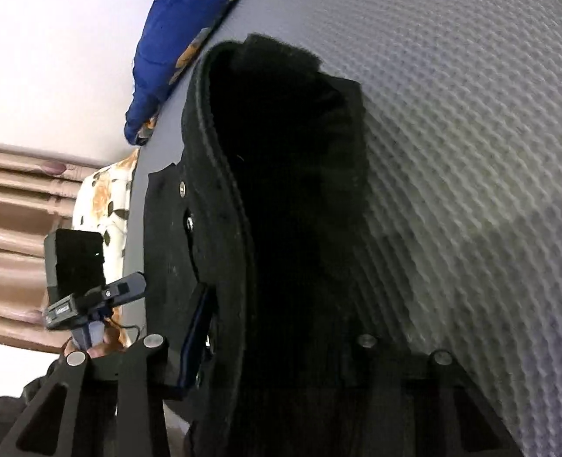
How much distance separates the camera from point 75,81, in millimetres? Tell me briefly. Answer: Relative to the camera, point 75,81 sits at a depth of 526 millimetres.
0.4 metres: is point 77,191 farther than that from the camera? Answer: yes
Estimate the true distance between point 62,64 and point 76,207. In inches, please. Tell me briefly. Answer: The straight-line distance between point 62,64 and point 76,207 is 23.8 inches.
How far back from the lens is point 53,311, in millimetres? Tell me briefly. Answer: The camera sees point 53,311 at a depth of 216 millimetres.
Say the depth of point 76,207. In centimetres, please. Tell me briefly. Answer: In camera coordinates, point 76,207 has a depth of 86.5 centimetres.
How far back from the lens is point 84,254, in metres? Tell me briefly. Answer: The camera is separated from point 84,254 by 0.285 metres.
